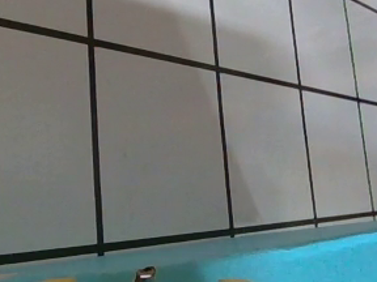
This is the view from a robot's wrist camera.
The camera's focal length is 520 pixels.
How far is the teal wall at <336, 256> from me, looking through this camera, in centimeters?
Answer: 14
How much distance separates the camera from the spot at pixel <46, 50>, in centimeters?
Answer: 23
How much more distant from the viewpoint is the spot at pixel <182, 161> than the spot at pixel <59, 60>, in centimeters?
Answer: 5
Work out how far the spot at pixel <136, 8> is from the camera's viewpoint. Give it in centimeters.
Answer: 28
